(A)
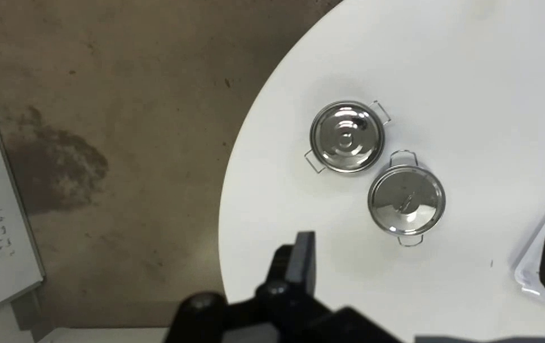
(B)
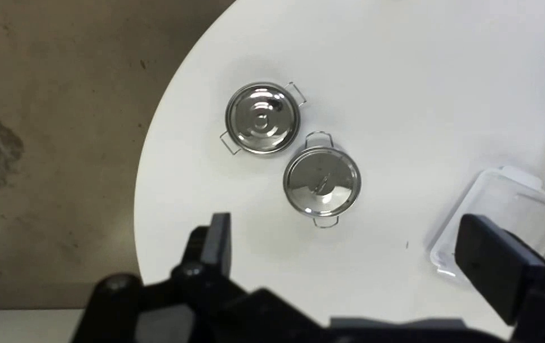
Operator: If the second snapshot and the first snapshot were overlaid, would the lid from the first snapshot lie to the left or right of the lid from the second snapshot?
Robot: Right.
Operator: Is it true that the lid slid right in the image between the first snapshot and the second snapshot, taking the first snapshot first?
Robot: No.
